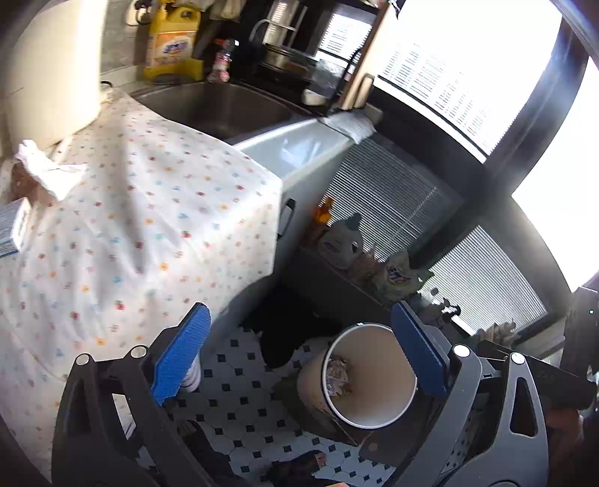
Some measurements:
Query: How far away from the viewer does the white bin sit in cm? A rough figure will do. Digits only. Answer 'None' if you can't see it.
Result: 45
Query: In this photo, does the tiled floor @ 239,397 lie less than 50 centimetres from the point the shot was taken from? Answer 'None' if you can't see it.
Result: no
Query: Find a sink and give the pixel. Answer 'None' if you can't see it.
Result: 224,109
